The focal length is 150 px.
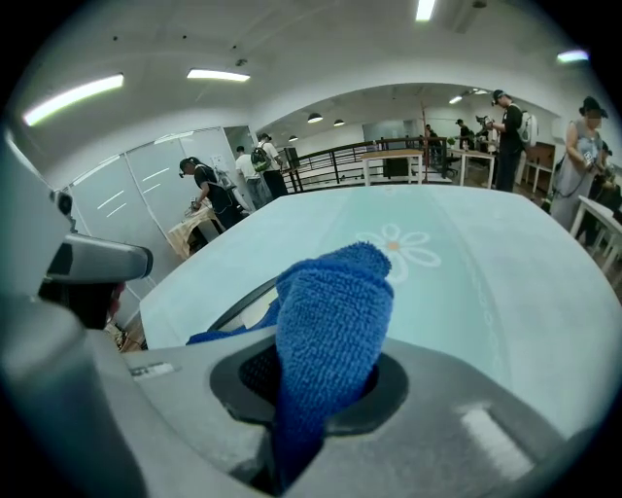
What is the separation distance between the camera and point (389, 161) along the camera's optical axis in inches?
112.22

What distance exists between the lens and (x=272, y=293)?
204 mm

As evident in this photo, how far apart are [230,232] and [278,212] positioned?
0.630ft

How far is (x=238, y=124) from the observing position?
2672mm

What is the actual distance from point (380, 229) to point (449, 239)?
0.433 feet

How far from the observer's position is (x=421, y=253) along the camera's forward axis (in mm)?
200

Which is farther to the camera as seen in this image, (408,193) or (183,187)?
(183,187)

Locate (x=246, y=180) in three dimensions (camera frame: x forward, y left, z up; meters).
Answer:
(3.122, 1.603, 1.670)

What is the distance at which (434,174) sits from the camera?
255.9cm

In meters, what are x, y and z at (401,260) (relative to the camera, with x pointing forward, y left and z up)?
(0.200, -0.132, -0.015)

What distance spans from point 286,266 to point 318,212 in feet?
0.77

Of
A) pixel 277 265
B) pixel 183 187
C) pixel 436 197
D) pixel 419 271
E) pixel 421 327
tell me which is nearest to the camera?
pixel 421 327

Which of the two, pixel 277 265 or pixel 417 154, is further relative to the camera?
pixel 417 154

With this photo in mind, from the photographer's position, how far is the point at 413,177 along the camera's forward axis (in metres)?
2.61

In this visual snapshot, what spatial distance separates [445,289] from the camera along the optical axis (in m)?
0.14

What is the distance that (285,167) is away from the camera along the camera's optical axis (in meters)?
2.90

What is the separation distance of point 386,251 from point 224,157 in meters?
3.80
